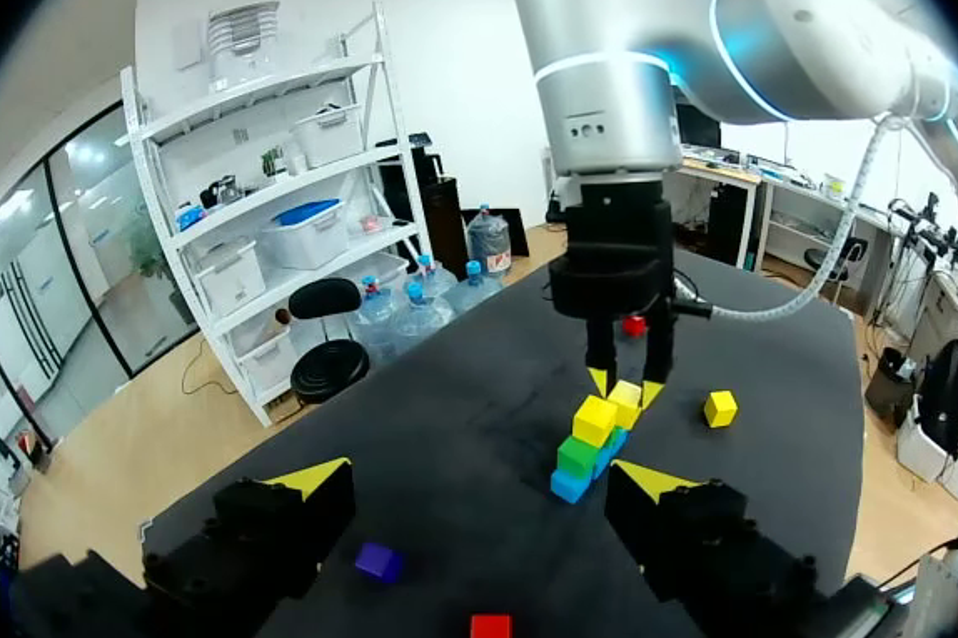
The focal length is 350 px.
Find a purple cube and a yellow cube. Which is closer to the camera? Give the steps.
Purple cube: pixel (379, 562), depth ≈ 25.5 cm
Yellow cube: pixel (593, 421), depth ≈ 28.5 cm
Compare the depths: 25.5 < 28.5
Closer: purple cube
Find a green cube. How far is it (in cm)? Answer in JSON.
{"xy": [579, 455], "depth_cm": 29.1}
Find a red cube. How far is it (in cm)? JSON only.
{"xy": [489, 630], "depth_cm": 20.0}
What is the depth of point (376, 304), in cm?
142.9
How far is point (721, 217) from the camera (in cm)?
182.7
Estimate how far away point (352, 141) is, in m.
1.270
